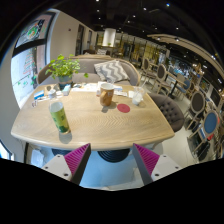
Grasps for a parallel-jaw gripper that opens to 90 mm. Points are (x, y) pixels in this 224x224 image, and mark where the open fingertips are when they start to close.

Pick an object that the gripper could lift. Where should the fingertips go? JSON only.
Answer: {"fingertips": [[46, 99], [60, 99]]}

